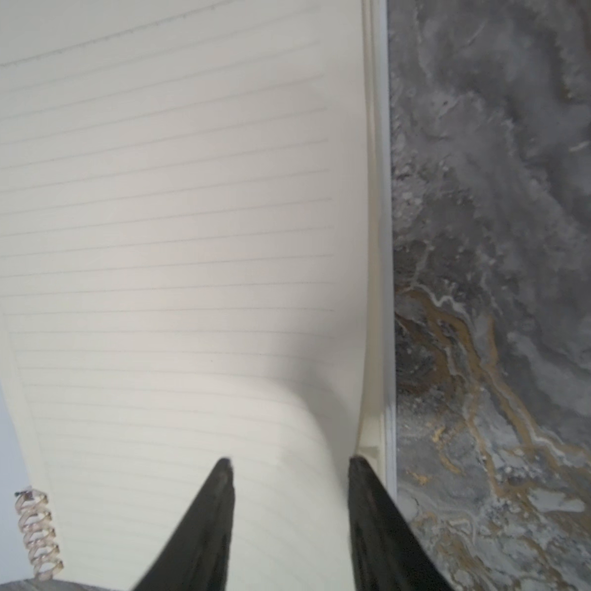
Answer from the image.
**Question:** In order to align with the notebook, should the arm translate left or right? Reply in plain English.
**Answer:** Left.

**Question:** What's the image-vertical offset of the notebook from the gripper's line in the wrist camera, in cm? Reply in plain English.
**Answer:** 7.6 centimetres up in the tool frame.

**Question:** Would the notebook remain out ahead of the end effector after it moves 4.7 centimetres forward? Reply YES or NO.
**Answer:** YES

